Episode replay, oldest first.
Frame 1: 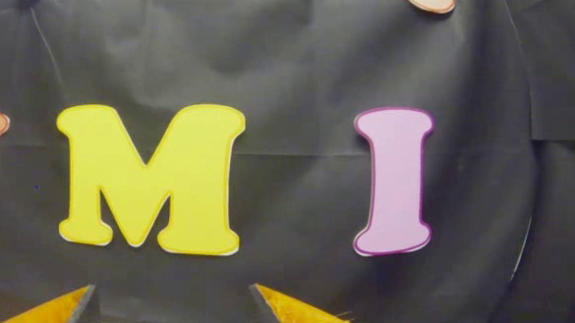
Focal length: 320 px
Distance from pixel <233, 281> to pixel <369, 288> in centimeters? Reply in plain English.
Somewhere around 27.9 centimeters.
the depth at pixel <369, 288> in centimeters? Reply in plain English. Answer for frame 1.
Looks like 58.4 centimeters.
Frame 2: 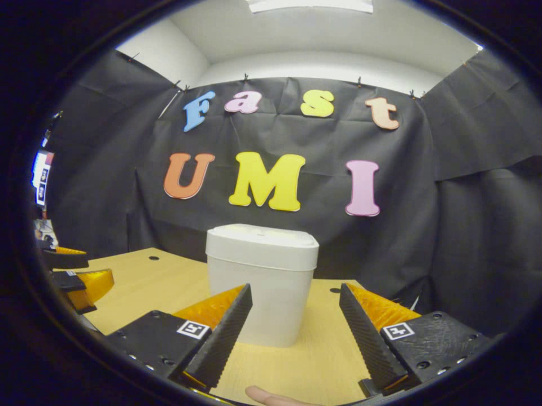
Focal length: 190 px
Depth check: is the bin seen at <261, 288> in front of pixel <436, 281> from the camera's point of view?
yes
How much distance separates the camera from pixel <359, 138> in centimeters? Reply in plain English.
Pixel <359, 138> sits about 80.0 centimeters away.
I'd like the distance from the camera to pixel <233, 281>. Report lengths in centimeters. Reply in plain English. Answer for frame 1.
I'd say 54.4 centimeters.
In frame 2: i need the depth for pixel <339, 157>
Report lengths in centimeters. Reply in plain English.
Its depth is about 82.1 centimeters.
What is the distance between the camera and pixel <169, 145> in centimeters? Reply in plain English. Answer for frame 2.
Depth: 99.9 centimeters.
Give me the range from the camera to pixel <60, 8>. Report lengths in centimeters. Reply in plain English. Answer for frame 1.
Pixel <60, 8> sits about 46.6 centimeters away.
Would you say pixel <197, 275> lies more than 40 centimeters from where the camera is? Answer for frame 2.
yes
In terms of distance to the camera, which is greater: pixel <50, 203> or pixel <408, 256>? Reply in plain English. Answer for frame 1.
That would be pixel <408, 256>.
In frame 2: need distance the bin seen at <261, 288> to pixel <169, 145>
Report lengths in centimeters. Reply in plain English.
Straight line: 114.4 centimeters.
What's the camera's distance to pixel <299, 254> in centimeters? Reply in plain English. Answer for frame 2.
27.0 centimeters from the camera.
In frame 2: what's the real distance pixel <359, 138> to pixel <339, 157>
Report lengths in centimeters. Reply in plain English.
Roughly 17.1 centimeters in a straight line.
